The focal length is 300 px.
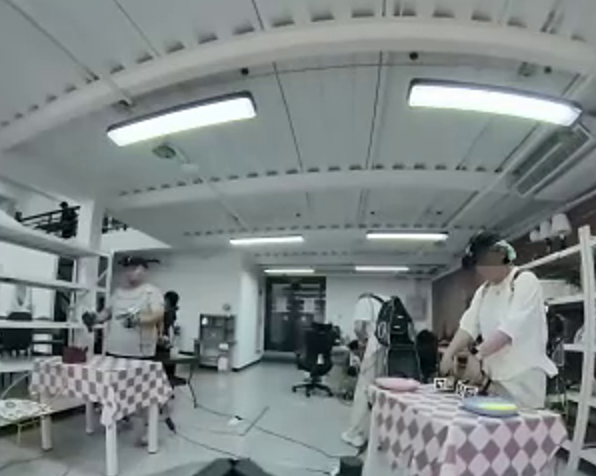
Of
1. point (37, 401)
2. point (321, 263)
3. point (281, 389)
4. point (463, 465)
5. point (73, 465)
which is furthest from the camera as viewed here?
point (321, 263)

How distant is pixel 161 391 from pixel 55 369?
0.820m

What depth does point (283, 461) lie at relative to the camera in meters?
1.891

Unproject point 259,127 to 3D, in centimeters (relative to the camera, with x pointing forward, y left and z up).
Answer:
(274.1, 32.5, 101.0)

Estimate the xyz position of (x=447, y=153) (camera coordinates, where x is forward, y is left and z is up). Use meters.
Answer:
(3.066, -1.502, 0.886)

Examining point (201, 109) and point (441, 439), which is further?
point (201, 109)

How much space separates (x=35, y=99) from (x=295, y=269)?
4.547 metres

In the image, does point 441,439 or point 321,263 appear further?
point 321,263

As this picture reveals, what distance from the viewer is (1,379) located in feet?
6.859

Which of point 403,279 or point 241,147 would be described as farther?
point 403,279

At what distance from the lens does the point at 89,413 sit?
1.830 meters

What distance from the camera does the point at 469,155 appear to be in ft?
10.025

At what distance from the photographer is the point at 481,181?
130.23 inches

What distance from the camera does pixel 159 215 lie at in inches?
172.89

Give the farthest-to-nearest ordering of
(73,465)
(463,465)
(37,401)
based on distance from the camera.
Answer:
(37,401)
(73,465)
(463,465)

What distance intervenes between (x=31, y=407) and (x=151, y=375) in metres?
0.873

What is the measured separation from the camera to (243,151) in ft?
10.203

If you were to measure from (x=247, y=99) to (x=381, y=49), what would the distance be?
2.794 ft

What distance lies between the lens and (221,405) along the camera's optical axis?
3.191 metres

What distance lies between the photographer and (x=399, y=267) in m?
5.408

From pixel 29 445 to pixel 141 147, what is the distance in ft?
9.619

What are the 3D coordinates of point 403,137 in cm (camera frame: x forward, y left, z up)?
(289.4, -98.8, 95.7)

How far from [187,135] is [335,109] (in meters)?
1.343
